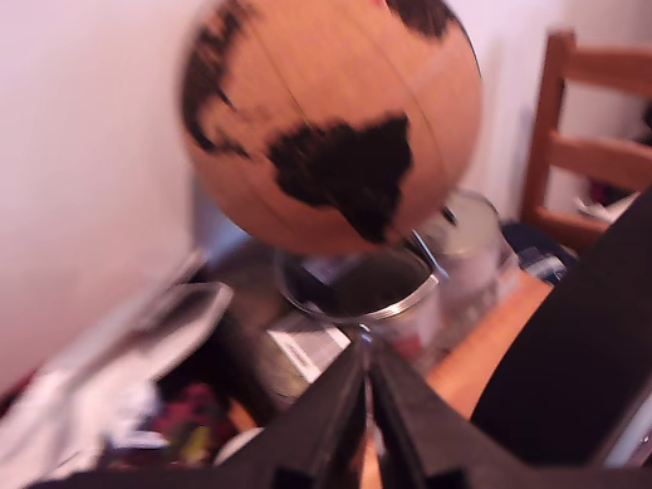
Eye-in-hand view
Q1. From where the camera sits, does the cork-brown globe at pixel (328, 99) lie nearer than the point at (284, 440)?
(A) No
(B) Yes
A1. A

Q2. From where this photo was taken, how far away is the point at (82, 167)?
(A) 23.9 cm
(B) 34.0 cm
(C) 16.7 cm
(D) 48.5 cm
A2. D

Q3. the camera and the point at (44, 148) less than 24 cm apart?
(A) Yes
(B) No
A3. B

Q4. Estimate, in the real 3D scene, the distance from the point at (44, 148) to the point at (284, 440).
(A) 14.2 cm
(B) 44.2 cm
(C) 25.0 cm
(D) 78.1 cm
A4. B

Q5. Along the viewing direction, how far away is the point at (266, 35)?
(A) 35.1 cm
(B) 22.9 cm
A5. A

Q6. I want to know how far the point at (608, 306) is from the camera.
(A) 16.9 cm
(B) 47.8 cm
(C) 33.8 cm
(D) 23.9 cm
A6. A

